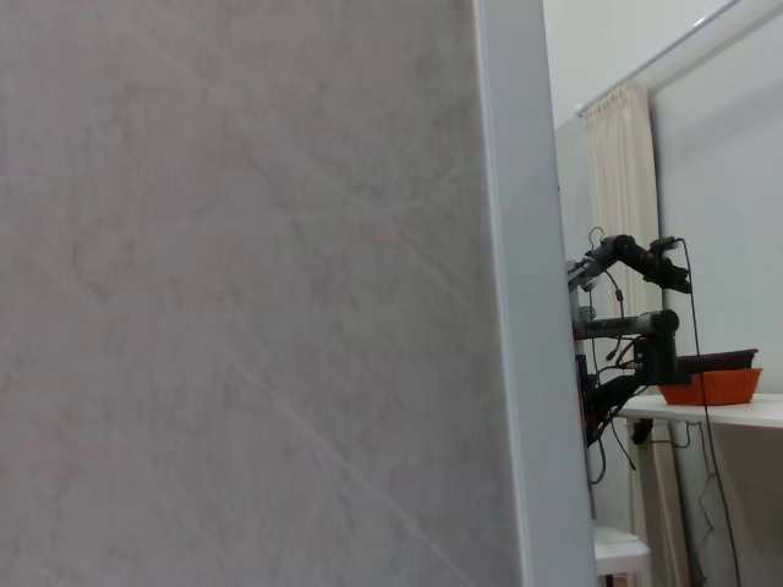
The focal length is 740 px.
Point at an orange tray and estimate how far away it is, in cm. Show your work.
Pixel: (727, 388)
Opposite edges: (710, 372), (712, 405)
Span in pixels = √((712 - 710)² + (405 - 372)²) = 33 px
True span ≈ 9.2 cm
Depth = focal length × true span / span in pixels = 740 × 9.2 / 33 = 206.3 cm
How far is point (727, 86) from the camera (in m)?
2.72
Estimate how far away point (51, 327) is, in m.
0.51
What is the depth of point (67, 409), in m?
0.51
